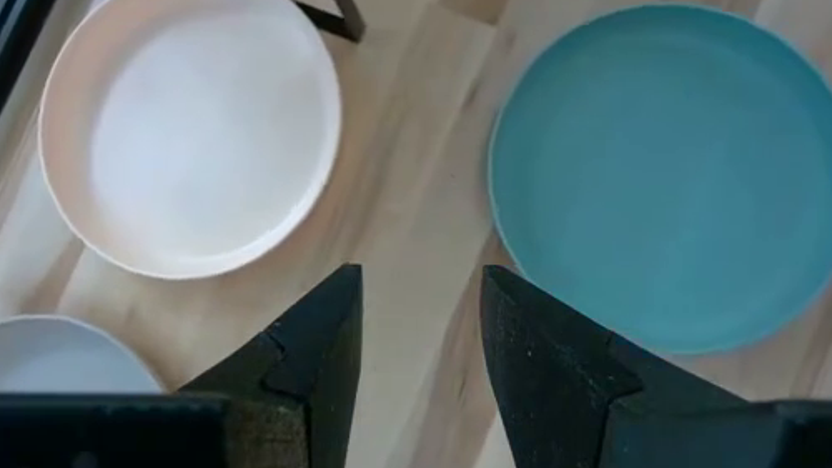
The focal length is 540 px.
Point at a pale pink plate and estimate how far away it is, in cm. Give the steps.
Pixel: (190, 120)
Edges: (39, 123), (340, 123)
Apparent size = 340 - 39 = 301 px
Real size ≈ 18.7 cm
Depth = focal length × real size / apparent size = 540 × 18.7 / 301 = 33.5 cm
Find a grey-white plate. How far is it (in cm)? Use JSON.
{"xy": [40, 353], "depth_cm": 32.9}
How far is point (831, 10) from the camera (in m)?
0.300
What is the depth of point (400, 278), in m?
0.312
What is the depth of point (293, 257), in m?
0.320
